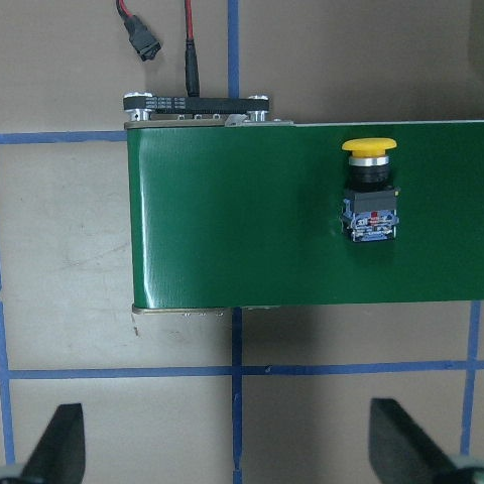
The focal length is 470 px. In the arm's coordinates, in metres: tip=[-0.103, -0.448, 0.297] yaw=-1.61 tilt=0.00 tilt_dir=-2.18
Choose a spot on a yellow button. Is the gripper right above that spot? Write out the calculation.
Yellow button: at (363, 146)
Where the gripper would land: (202, 281)
Gap right in the picture: about 0.125 m
Gap up in the picture: about 0.106 m
Picture right, in the arm's axes = (cos(yaw), sin(yaw)) = (cos(-1.61), sin(-1.61)) = (-0.039, -0.999)
Picture up, in the arm's axes = (-sin(yaw), cos(yaw)) = (0.999, -0.039)
Move = gap right * picture right + gap up * picture up = 0.125 * (-0.039, -0.999) + 0.106 * (0.999, -0.039) = (0.101, -0.129) m
Target = tip + move = (-0.103, -0.448) + (0.101, -0.129) = (-0.002, -0.577) m
Length of the move = sqrt(0.101^2 + (-0.129)^2) = 0.164 m
Lined up (within 0.02 m)? 0.164 >= 0.02, so no
